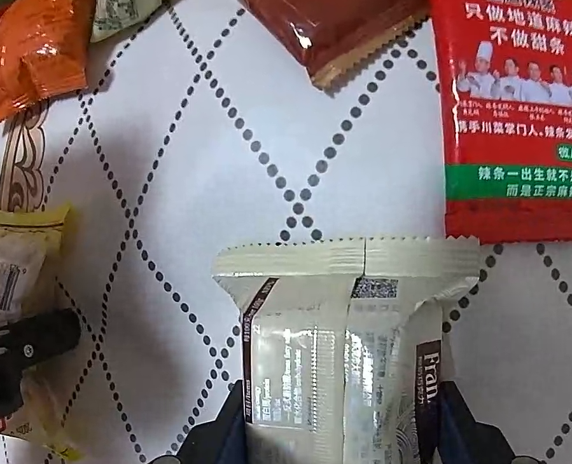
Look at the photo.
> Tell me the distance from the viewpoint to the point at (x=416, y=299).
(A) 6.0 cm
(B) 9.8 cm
(B)
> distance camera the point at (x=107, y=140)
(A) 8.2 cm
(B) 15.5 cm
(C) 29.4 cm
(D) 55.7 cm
(B)
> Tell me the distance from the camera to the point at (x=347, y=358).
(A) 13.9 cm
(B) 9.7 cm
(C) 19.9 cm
(B)
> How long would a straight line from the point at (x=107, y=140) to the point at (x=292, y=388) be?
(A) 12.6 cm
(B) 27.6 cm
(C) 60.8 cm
(A)
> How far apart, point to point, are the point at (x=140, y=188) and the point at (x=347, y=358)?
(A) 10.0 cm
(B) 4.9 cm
(A)
